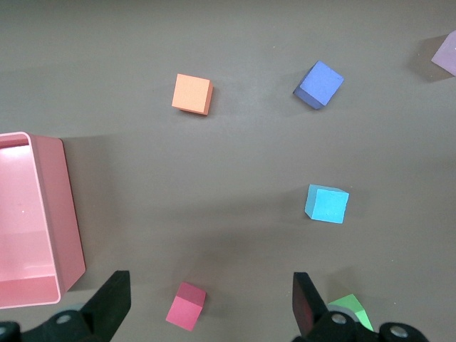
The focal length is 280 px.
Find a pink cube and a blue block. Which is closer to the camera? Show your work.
Pink cube: at (186, 309), depth ≈ 54.3 cm
Blue block: at (320, 83), depth ≈ 48.8 cm
Depths: 48.8 < 54.3
Closer to the camera: blue block
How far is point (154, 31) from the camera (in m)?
0.54
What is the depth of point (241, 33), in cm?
54.0
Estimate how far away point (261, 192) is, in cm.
57.5
